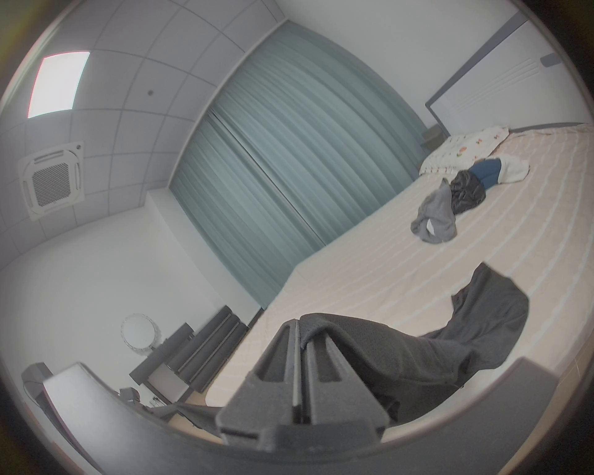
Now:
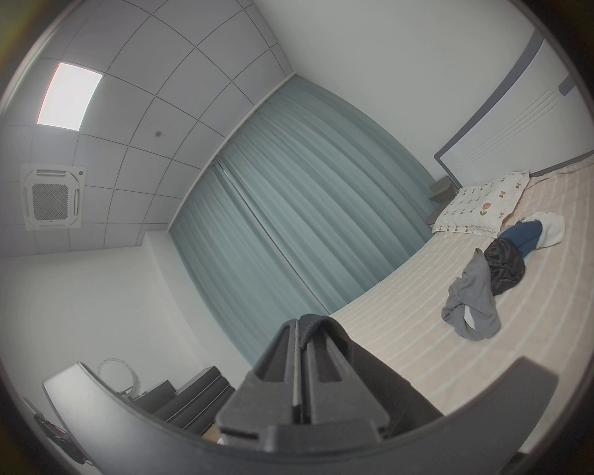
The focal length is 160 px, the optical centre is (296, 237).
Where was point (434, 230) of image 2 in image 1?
[421, 172]
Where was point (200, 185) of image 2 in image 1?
[196, 137]
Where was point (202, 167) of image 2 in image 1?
[196, 119]
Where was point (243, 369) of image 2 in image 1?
[251, 306]
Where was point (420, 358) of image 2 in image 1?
[391, 259]
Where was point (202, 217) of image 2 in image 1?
[201, 168]
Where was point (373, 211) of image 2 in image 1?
[365, 153]
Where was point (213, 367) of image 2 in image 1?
[225, 307]
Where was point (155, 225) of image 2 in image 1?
[155, 183]
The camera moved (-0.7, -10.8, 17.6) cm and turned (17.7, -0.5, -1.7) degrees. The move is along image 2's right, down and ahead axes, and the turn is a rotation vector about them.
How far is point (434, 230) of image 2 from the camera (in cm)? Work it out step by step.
In image 1: (421, 172)
Lens distortion: too large to triangulate
Depth by eye ≈ 101.0 cm
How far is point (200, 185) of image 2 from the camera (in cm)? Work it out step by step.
In image 1: (196, 137)
Lens distortion: too large to triangulate
Depth by eye ≈ 216.1 cm
